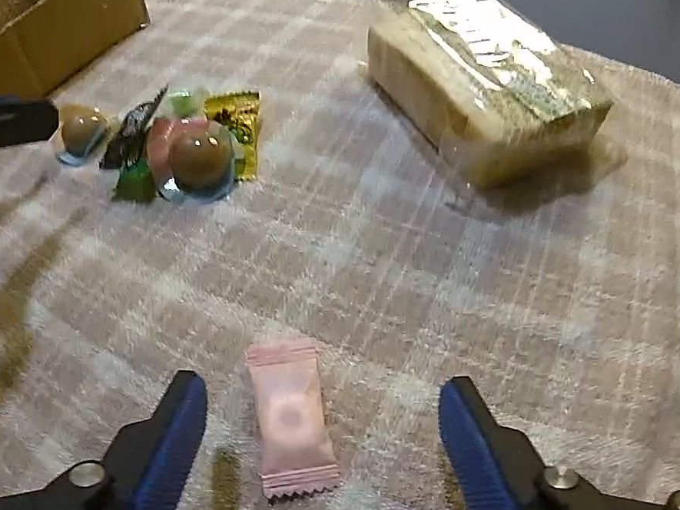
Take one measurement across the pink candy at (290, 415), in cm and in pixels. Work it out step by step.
Actual span ≈ 2.1 cm
Edges: (257, 421), (324, 410)
Span in the image = √((324 - 257)² + (421 - 410)²) = 68 px
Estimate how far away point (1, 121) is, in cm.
15.1
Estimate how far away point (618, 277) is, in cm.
15.9
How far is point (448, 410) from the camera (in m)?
0.108
